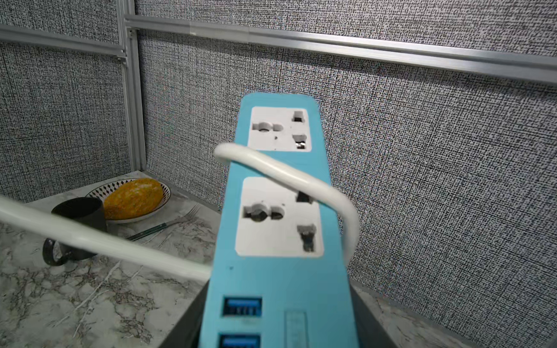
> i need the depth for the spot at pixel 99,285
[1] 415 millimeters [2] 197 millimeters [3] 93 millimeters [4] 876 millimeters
1
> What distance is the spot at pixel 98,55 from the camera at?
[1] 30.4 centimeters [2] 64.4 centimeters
2
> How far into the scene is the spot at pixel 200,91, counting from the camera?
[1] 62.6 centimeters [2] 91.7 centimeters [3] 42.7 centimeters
1
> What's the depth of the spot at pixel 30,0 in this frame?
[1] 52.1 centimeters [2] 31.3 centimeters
1
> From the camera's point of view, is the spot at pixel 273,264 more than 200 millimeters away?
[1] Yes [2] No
2
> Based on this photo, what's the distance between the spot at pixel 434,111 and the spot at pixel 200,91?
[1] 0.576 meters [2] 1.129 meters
1
